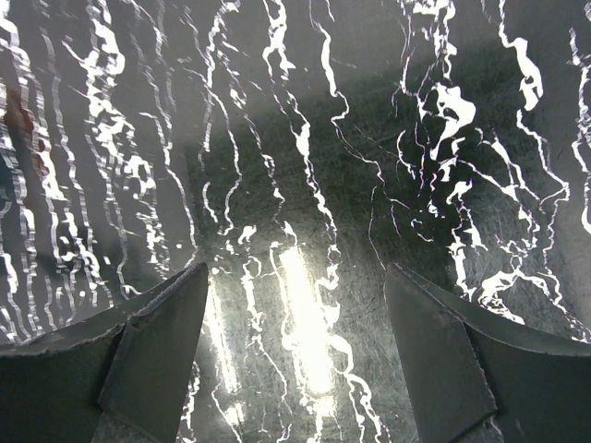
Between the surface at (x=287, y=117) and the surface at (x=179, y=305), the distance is 9.7 inches.
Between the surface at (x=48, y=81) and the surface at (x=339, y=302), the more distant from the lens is the surface at (x=48, y=81).
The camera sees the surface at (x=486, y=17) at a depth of 10.5 inches.
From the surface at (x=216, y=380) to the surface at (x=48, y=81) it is 15.5 inches.
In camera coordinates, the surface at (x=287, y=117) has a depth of 12.8 inches.
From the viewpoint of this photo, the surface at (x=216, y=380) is 14.6 inches away.
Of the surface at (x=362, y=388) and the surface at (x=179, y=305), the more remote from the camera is the surface at (x=362, y=388).
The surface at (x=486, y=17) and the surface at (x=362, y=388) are 12.5 inches apart.
